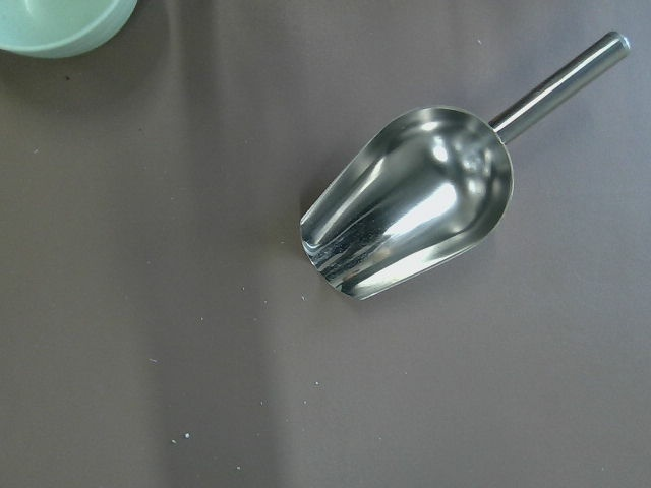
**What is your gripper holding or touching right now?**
Nothing that can be seen; no gripper is in view.

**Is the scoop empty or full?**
The scoop is empty.

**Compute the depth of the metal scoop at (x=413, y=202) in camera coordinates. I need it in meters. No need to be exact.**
0.31

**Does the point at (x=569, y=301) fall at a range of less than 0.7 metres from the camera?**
Yes

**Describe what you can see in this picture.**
A shiny metal scoop lies on a dull brownish-grey surface dotted with small specks, with part of a pale green rounded object in the top-left corner.

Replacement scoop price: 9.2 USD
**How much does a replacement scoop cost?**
9.2 USD

